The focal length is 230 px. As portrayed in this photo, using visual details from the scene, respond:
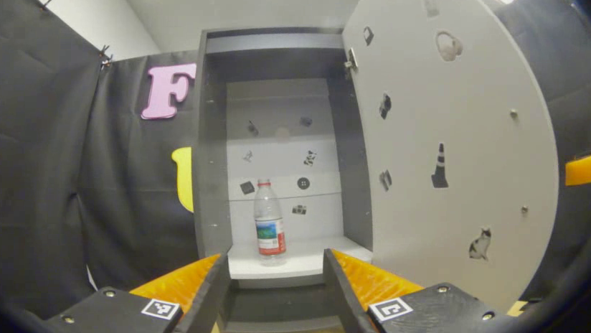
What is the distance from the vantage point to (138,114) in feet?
2.89

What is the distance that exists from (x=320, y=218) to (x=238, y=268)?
0.34 metres

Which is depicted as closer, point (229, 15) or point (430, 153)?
point (430, 153)

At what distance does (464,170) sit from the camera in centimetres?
20.8

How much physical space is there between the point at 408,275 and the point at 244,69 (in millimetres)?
738

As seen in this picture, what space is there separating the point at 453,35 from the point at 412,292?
274mm

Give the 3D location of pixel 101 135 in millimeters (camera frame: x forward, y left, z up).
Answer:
(811, 939, 137)

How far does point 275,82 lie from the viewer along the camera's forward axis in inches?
31.02

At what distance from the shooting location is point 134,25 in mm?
1504

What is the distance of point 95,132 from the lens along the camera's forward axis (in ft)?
2.63

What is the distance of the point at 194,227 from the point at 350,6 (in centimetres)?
256.7

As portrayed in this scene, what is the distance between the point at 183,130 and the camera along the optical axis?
0.91 m

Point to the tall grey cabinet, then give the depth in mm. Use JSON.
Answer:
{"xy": [277, 165], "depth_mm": 750}

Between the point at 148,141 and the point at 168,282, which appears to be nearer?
the point at 168,282

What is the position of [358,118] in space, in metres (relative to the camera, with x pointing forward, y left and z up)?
(0.549, -0.160, 0.134)

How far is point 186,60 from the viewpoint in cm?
100.8

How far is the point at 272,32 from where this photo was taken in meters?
0.50

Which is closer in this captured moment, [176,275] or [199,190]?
[176,275]
